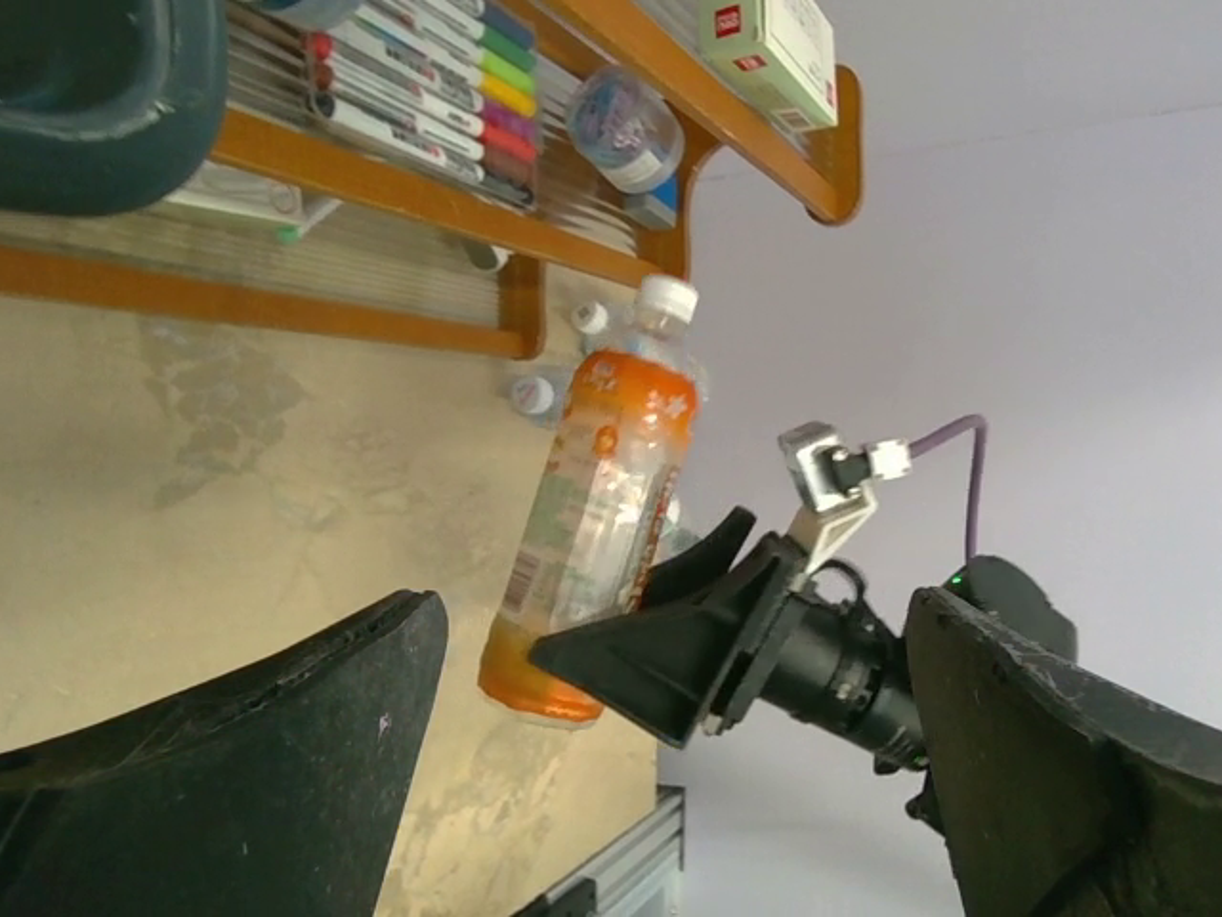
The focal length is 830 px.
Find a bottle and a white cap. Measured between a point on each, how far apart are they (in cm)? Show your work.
Bottle: at (621, 444), depth ≈ 35.4 cm
White cap: at (665, 295), depth ≈ 37.1 cm
Difference across the image ≈ 7.0 cm
Depth difference = 37.1 − 35.4 = 1.7 cm
Distance = √(difference across the image² + depth difference²) = √(7.0² + 1.7²) = 7.2 cm
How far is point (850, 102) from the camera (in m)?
0.56
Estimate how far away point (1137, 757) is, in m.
0.07
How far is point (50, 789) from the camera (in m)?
0.06
